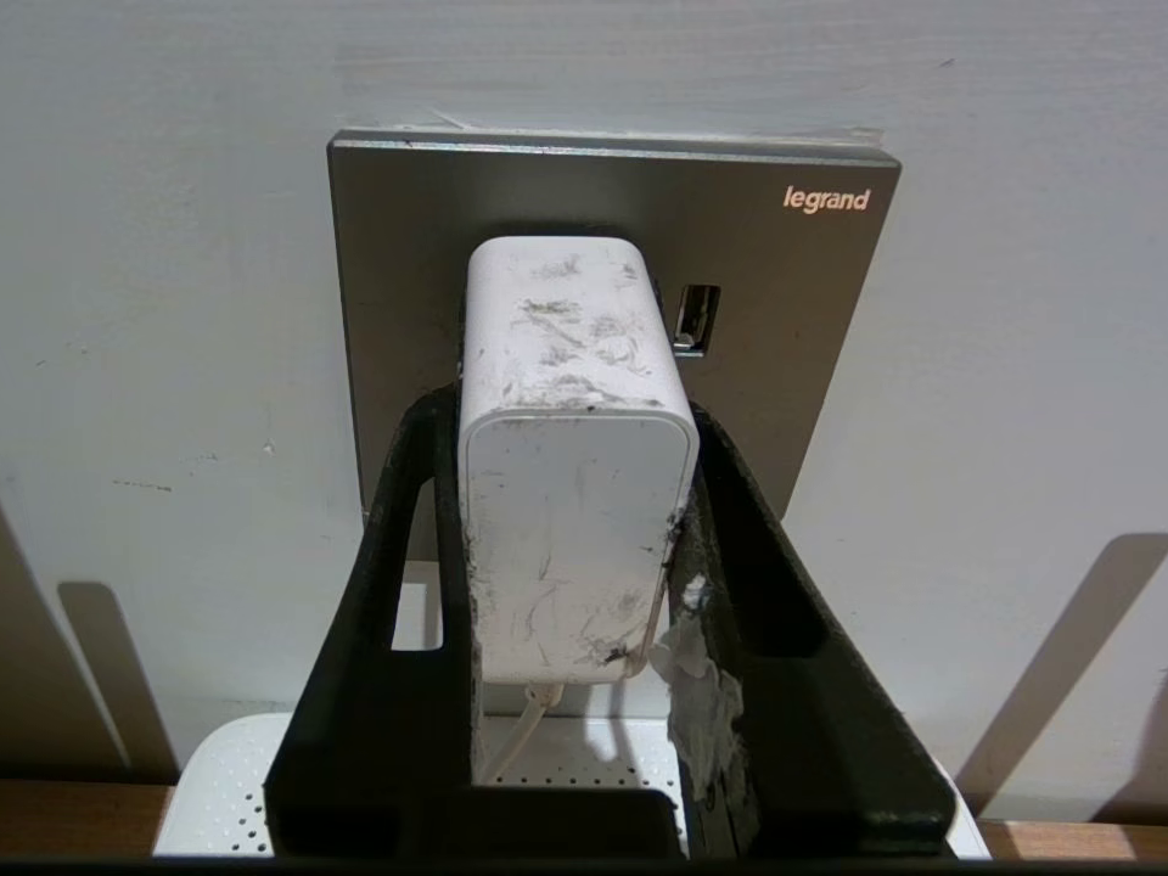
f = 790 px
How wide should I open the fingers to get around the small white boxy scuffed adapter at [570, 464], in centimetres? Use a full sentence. The real-world width of the small white boxy scuffed adapter at [570, 464] is close to 3.1 cm.
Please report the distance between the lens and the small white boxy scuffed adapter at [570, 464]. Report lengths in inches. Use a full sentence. The depth of the small white boxy scuffed adapter at [570, 464] is 4.1 in.
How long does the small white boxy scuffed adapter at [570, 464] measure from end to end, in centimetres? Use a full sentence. Based on the photo, the length of the small white boxy scuffed adapter at [570, 464] is estimated at 7.1 cm.
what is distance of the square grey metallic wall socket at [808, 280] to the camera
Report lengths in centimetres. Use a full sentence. Relative to the camera, the square grey metallic wall socket at [808, 280] sits at a depth of 13.2 cm.
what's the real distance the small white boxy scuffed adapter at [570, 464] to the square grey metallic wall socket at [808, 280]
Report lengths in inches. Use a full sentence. The vector from the small white boxy scuffed adapter at [570, 464] to the square grey metallic wall socket at [808, 280] has a length of 2.4 in.
